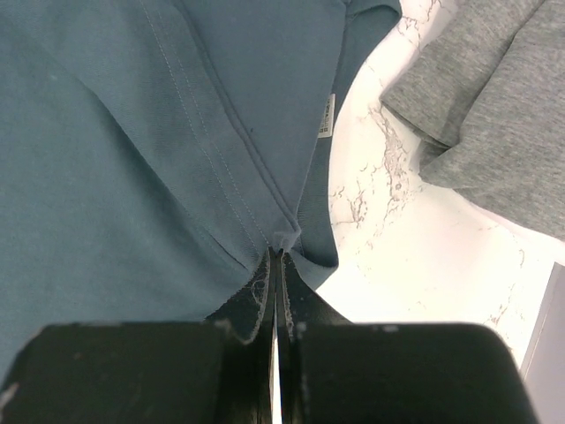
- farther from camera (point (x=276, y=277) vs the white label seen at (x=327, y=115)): white label seen at (x=327, y=115)
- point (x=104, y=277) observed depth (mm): 201
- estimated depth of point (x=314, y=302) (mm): 91
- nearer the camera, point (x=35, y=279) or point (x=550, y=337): point (x=35, y=279)
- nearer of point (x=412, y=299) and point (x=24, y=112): point (x=24, y=112)
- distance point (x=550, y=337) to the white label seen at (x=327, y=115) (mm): 260
